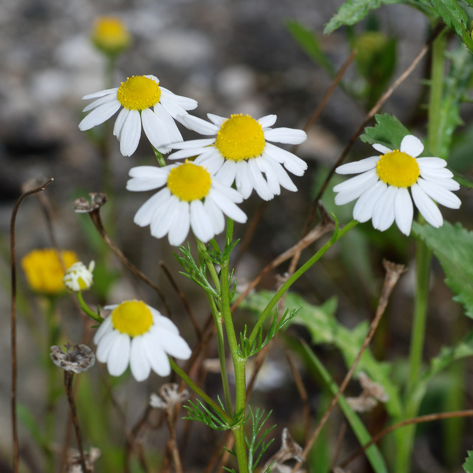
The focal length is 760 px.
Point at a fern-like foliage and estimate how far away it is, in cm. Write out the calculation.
Location: (270, 333)
Edges: (238, 354), (301, 307)
Span in the image = sqrt((301 - 238)^2 + (354 - 307)^2) = 79 px
Physical span: about 1.4 cm
Depth = focal length * physical span / span in the image = 760 * 1.4 / 79 = 13.5 cm
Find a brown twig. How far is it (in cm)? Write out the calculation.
Location: (123, 258)
Edges: (88, 213), (170, 315)
Span in the image = sqrt((170 - 88)^2 + (315 - 213)^2) = 131 px
Physical span: about 2.7 cm
Depth = focal length * physical span / span in the image = 760 * 2.7 / 131 = 15.7 cm
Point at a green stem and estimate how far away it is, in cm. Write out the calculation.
Location: (297, 277)
Edges: (248, 340), (352, 220)
Span in the image = sqrt((352 - 248)^2 + (340 - 220)^2) = 159 px
Physical span: about 2.7 cm
Depth = focal length * physical span / span in the image = 760 * 2.7 / 159 = 12.9 cm
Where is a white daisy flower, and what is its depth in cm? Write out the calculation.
Location: (244, 152)
Edges: (172, 143), (305, 169)
Span in the image = sqrt((305 - 172)^2 + (169 - 143)^2) = 136 px
Physical span: about 2.4 cm
Depth = focal length * physical span / span in the image = 760 * 2.4 / 136 = 13.4 cm
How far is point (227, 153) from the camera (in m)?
0.13
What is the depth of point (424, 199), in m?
0.13
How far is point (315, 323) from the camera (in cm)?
20.4
